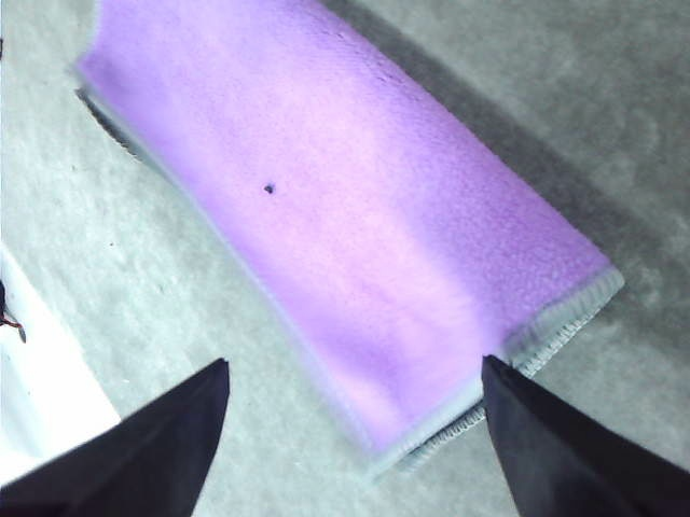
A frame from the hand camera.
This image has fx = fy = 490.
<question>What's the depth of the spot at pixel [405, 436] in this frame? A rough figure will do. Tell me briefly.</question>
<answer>Roughly 17cm from the viewpoint.</answer>
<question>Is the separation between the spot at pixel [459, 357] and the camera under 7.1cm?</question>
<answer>No.</answer>
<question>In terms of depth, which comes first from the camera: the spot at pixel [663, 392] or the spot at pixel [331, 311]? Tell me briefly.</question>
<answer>The spot at pixel [663, 392] is nearer.</answer>
